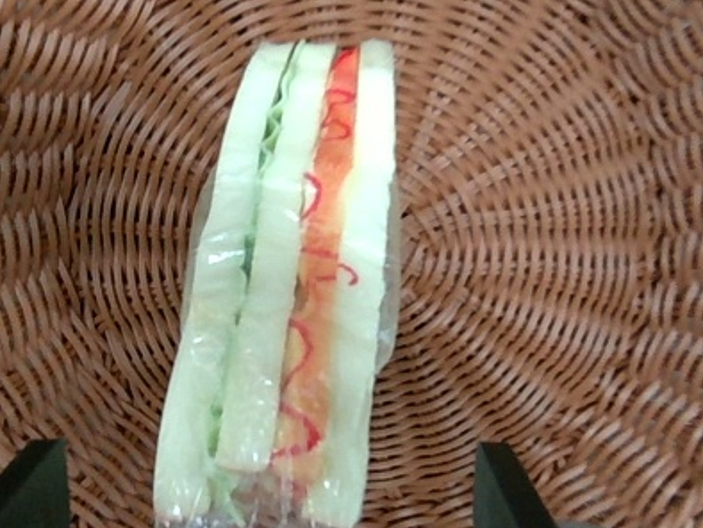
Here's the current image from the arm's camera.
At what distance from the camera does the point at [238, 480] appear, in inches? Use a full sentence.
The distance between the lens and the point at [238, 480] is 6.1 in.
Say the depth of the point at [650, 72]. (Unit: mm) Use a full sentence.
In this image, the depth of the point at [650, 72] is roughly 240 mm.
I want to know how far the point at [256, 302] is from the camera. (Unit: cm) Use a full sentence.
The point at [256, 302] appears at a camera distance of 17.2 cm.
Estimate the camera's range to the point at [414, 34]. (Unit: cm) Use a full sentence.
From the lens, the point at [414, 34] is about 24.1 cm away.
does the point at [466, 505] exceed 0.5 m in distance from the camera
No.
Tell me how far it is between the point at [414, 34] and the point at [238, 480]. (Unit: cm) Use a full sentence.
Going straight from the point at [414, 34] to the point at [238, 480] covers 16.2 cm.
